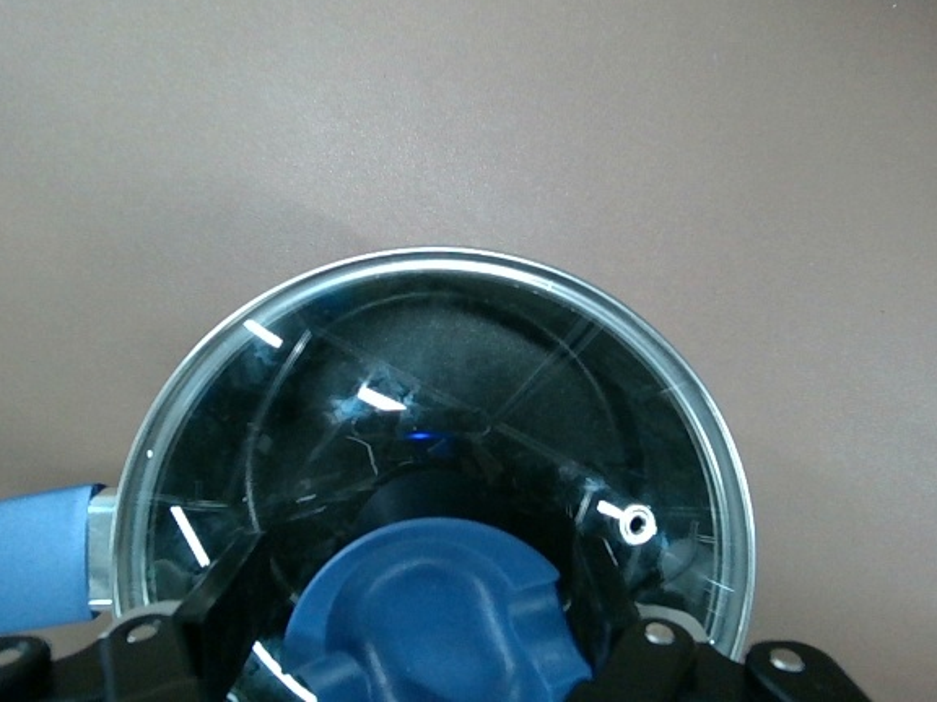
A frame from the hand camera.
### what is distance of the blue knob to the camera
approximately 13.0 centimeters

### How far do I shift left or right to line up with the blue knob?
right: 0.4 centimeters

